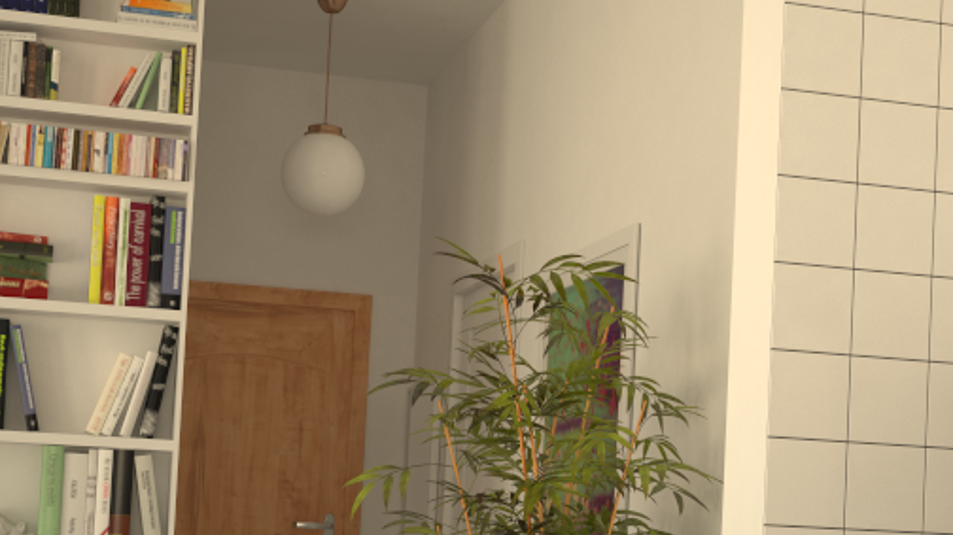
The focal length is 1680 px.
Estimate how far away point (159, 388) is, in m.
4.634
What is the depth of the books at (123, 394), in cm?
463.9
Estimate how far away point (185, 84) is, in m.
4.721
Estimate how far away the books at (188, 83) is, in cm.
473.1
